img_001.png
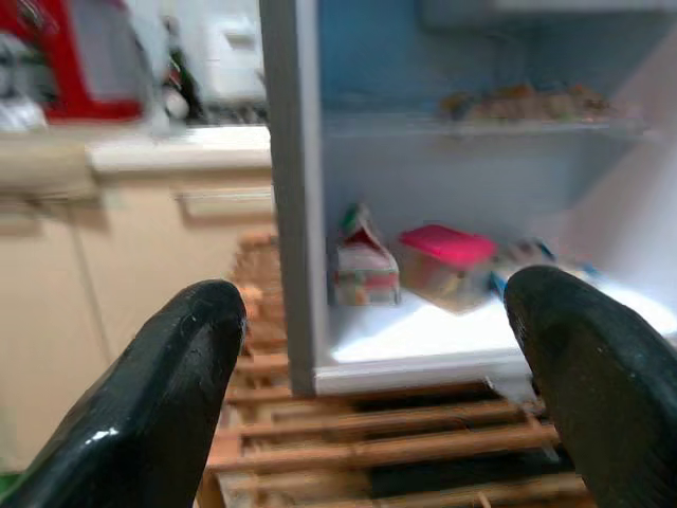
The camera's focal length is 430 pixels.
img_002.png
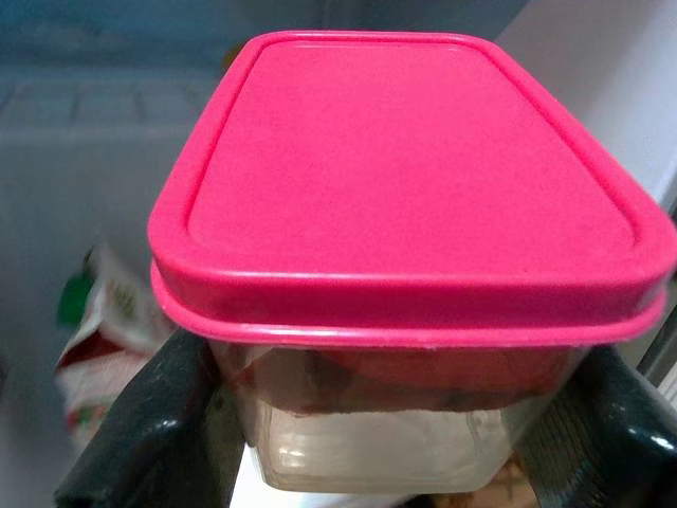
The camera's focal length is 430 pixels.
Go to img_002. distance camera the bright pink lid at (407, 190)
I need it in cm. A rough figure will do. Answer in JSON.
{"answer_cm": 6}

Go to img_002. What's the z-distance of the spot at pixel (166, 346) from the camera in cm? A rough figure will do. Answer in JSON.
{"answer_cm": 7}

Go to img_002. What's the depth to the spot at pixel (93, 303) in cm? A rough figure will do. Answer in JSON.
{"answer_cm": 24}

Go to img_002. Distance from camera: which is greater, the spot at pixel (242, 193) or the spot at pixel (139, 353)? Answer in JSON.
{"answer": "spot at pixel (139, 353)"}

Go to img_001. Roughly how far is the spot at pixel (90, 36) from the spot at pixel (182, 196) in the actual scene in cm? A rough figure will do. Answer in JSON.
{"answer_cm": 48}

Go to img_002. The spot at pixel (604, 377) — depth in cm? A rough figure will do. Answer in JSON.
{"answer_cm": 6}

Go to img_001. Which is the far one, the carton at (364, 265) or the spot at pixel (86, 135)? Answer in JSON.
{"answer": "spot at pixel (86, 135)"}

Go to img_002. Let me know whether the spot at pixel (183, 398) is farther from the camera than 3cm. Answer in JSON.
{"answer": true}

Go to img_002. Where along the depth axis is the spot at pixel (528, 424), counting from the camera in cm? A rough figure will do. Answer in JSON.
{"answer_cm": 7}

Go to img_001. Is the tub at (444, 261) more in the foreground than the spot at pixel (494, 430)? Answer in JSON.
{"answer": false}

